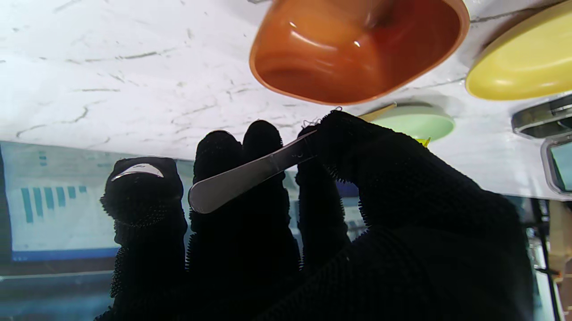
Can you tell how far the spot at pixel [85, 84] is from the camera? about 23.6 cm
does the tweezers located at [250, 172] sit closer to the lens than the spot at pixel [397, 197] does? no
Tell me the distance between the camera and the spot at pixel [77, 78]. about 22.6 cm
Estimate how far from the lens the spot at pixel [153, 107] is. about 27.4 cm
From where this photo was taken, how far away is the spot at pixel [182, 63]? about 19.9 cm
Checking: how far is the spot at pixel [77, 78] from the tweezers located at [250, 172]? about 23.1 cm
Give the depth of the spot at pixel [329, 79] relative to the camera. about 16.6 cm
